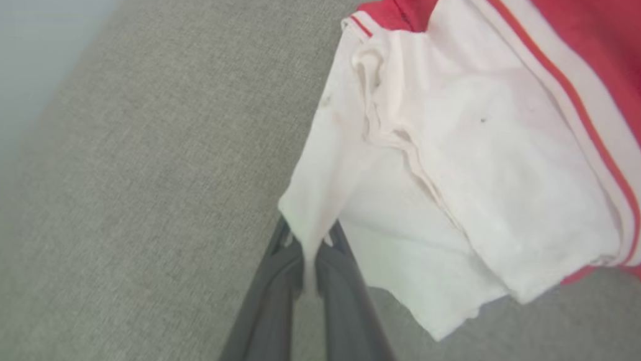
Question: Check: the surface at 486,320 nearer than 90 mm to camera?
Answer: no

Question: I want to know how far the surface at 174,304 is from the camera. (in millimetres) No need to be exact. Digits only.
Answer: 162

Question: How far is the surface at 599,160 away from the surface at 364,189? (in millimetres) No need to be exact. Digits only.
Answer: 101

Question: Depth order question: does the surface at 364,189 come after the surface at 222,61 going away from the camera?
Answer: no

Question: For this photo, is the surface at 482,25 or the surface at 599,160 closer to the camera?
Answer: surface at 599,160

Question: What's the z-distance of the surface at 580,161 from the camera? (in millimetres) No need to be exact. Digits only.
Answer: 128

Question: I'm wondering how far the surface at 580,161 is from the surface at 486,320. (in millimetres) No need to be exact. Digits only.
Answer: 88

